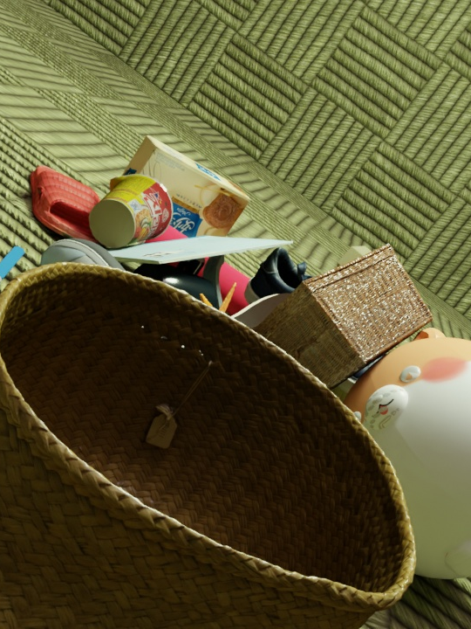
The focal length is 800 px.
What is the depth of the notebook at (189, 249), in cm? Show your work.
Opposite edges: (118, 260), (285, 239)
Real size across the view ≈ 23.3 cm
Apparent size = √((285 - 118)² + (260 - 239)²) = 168 px
Distance = focal length · real size / apparent size = 800 · 23.3 / 168 = 111.0 cm
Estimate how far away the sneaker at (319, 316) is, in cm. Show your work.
Opposite edges: (240, 321), (391, 247)
Real size across the view ≈ 23.5 cm
Apparent size = √((391 - 240)² + (321 - 247)²) = 168 px
Distance = focal length · real size / apparent size = 800 · 23.5 / 168 = 111.9 cm
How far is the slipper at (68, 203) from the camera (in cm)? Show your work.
Opposite edges: (36, 167), (92, 240)
Real size across the view ≈ 13.6 cm
Apparent size = √((92 - 36)² + (240 - 167)²) = 92 px
Distance = focal length · real size / apparent size = 800 · 13.6 / 92 = 118.3 cm
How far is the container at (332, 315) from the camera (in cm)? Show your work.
Opposite edges: (256, 332), (391, 246)
Real size across the view ≈ 19.2 cm
Apparent size = √((391 - 256)² + (332 - 246)²) = 160 px
Distance = focal length · real size / apparent size = 800 · 19.2 / 160 = 96.0 cm
